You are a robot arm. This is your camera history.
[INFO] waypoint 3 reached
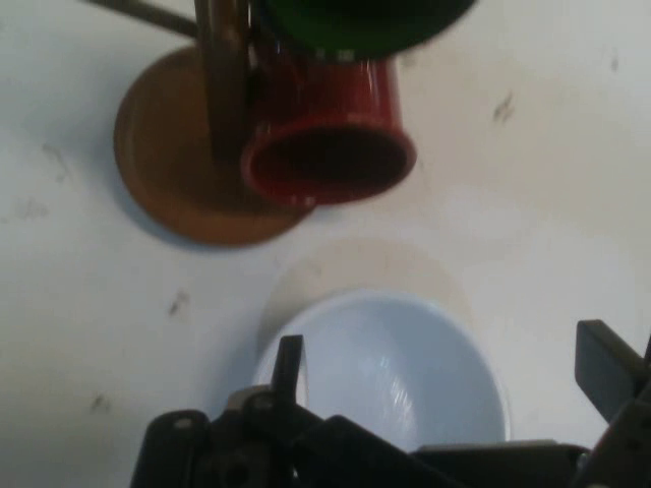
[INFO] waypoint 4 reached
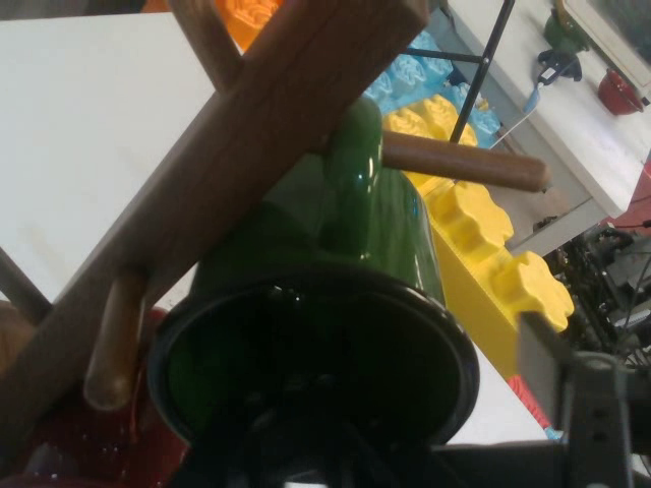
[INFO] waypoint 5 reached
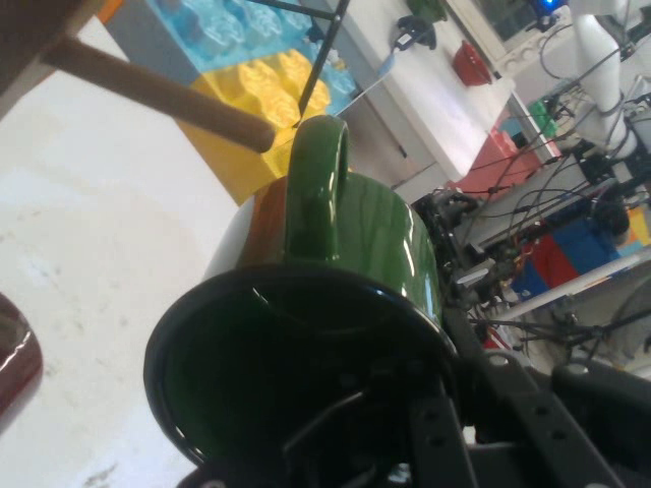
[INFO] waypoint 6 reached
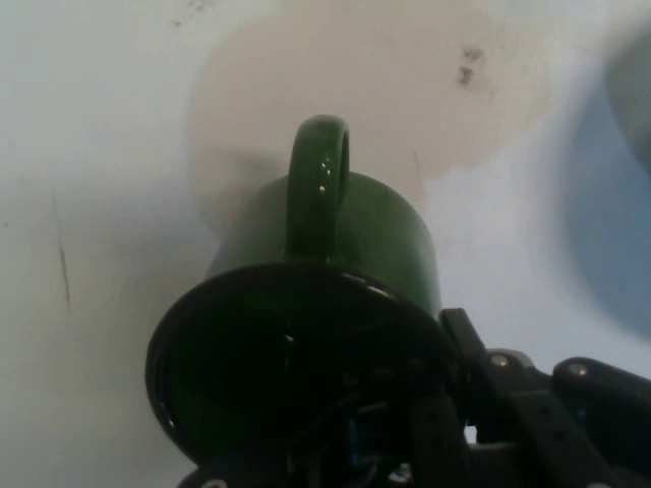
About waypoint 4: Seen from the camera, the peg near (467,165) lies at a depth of 16.2 centimeters.
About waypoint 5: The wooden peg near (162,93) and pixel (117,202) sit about 36.1 centimeters from each other.
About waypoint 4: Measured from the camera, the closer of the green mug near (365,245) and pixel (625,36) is the green mug near (365,245).
